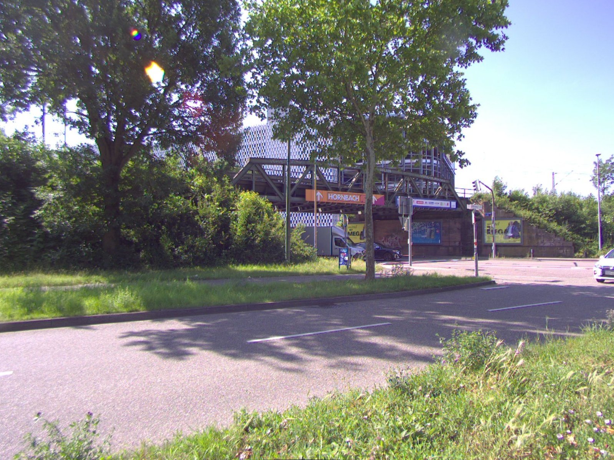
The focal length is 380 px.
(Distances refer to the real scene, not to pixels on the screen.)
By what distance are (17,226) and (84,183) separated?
17.1 feet

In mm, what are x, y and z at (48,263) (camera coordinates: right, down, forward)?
(-11878, 1494, 17266)

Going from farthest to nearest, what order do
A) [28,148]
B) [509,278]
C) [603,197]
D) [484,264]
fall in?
[603,197] > [484,264] > [28,148] > [509,278]

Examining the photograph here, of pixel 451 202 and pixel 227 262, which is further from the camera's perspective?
pixel 451 202

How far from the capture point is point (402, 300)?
10.4 metres

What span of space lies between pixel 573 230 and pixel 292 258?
35287 mm

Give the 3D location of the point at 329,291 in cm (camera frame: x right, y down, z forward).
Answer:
(62, 169, 1077)

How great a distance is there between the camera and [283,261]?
21.6 meters

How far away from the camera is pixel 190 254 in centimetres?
2013

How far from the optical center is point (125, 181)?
19.2 meters

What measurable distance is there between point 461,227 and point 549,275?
2725 cm

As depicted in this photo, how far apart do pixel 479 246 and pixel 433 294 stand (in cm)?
3511

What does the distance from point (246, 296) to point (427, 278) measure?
274 inches

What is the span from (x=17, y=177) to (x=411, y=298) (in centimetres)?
2244

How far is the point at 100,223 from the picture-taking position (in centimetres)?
1878

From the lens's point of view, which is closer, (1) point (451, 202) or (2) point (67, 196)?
(2) point (67, 196)

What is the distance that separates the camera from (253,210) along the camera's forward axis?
27.5 m

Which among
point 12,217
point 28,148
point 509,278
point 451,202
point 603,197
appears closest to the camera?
point 509,278

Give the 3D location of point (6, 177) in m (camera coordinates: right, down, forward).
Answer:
(-15.67, -2.62, 19.59)

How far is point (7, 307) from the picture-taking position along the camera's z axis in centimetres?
745

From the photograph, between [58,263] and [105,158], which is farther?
[105,158]

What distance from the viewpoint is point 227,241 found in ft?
73.1

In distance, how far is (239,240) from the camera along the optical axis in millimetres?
21648
